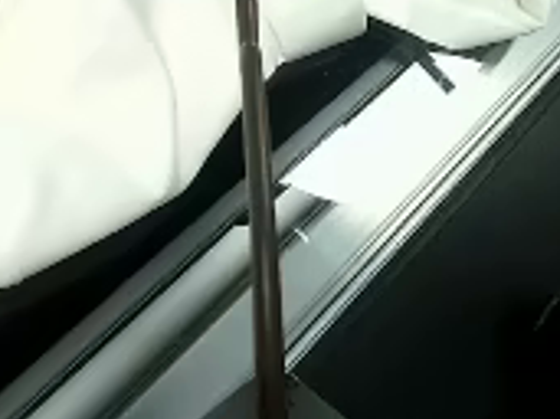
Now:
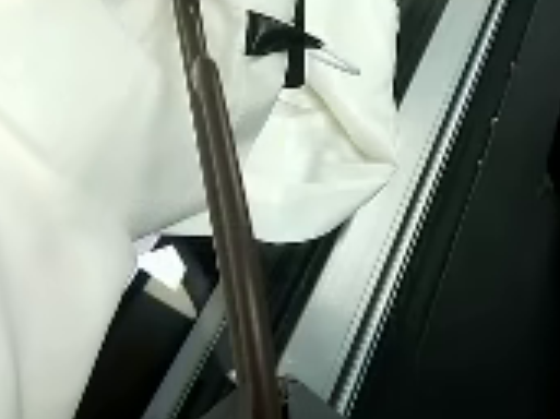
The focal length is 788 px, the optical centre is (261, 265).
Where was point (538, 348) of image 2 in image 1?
out of view
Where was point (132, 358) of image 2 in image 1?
[284, 98]
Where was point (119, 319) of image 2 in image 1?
[280, 69]
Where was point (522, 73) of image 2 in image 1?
out of view
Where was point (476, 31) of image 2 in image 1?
out of view
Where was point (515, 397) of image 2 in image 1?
out of view
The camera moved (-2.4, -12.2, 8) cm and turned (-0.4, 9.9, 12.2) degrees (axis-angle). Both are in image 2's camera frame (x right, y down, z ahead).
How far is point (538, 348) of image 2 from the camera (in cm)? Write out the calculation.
Same point in image 1: out of view, so can't triangulate
Depth: about 37.8 cm
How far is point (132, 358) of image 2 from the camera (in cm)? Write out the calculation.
Same point in image 1: (284, 98)
Lens distortion: small
Corrected for the turn = (284, 98) rotated by (0.4, -9.9, -12.2) degrees = (111, 103)
Shift in y = 103 - 358 = -255 px
Pixels from centre = 103 - 265 = -162 px
Depth = (focal length * move down - pixels from centre * move ahead) / shift = (788 * (-12.2) - (-162) * 8) / (-255) = (-9613.6 - (-1296)) / (-255) = -8317.6 / (-255) = 32.6 cm
